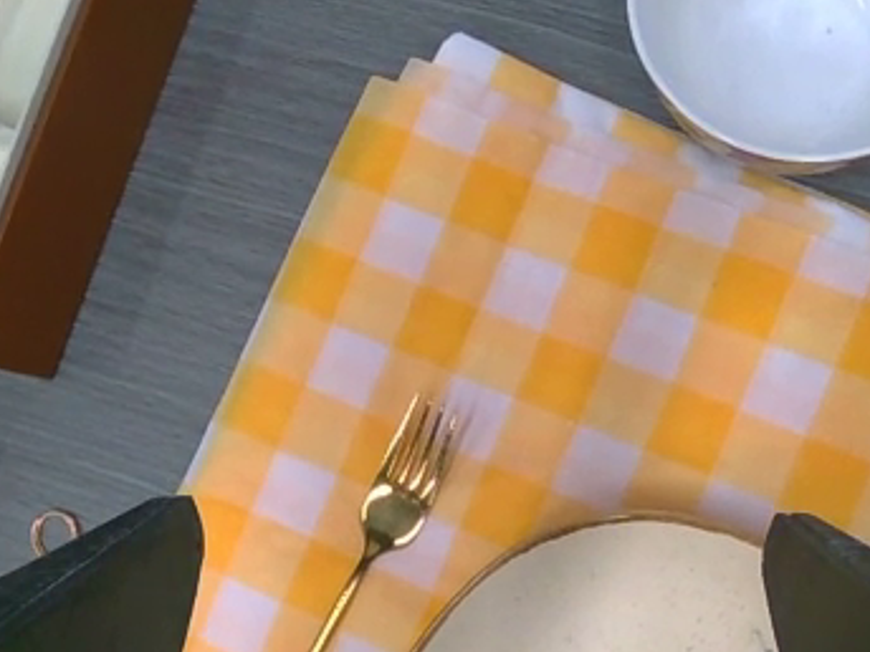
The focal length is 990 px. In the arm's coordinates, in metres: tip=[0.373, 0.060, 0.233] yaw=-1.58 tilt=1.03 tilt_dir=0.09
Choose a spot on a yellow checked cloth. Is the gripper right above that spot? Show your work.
Yellow checked cloth: at (668, 332)
Spot straight below the gripper: (572, 548)
Offset right in the picture ~ 0.034 m
Offset up in the picture ~ 0.078 m
Picture right, in the arm's axes = (cos(yaw), sin(yaw)) = (cos(-1.58), sin(-1.58)) = (-0.009, -1.000)
Picture up, in the arm's axes = (-sin(yaw), cos(yaw)) = (1.000, -0.009)
Move = offset right * picture right + offset up * picture up = 0.034 * (-0.009, -1.000) + 0.078 * (1.000, -0.009) = (0.078, -0.035) m
Goal = tip + move = (0.373, 0.060) + (0.078, -0.035) = (0.451, 0.025) m
Distance to move = sqrt(0.078**2 + (-0.035)**2) = 0.085 m
Lined up (within 0.02 m)? 0.085 >= 0.02, so no
